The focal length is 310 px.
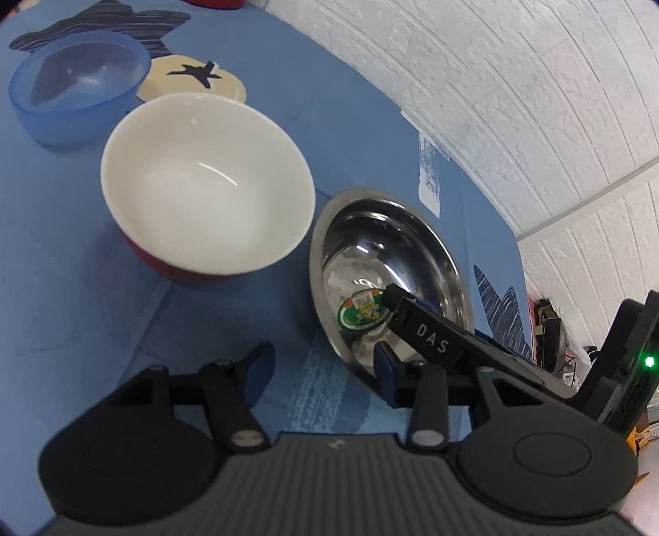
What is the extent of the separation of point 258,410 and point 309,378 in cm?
3.8

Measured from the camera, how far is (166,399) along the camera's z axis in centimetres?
7.0

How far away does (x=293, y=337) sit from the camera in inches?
7.14

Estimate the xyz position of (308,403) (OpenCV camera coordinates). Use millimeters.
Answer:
(-19, 76, 169)

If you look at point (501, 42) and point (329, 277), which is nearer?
point (329, 277)

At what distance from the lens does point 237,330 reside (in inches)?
6.36

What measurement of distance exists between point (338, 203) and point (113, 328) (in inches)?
5.70

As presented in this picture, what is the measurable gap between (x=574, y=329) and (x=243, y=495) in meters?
1.048

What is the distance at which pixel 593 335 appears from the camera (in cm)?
75.2

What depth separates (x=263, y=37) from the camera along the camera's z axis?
30.3cm

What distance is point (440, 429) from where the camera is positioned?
6.2cm

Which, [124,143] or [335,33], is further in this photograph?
[335,33]

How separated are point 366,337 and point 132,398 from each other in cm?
15.6

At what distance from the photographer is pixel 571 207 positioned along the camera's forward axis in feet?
1.585

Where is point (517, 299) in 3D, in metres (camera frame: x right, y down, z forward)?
(0.283, 0.041, 0.434)

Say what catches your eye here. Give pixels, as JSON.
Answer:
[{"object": "translucent blue bowl", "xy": [78, 87]}]

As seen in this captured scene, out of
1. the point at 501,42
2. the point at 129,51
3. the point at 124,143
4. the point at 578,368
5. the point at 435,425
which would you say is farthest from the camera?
the point at 578,368

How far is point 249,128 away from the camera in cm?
15.8
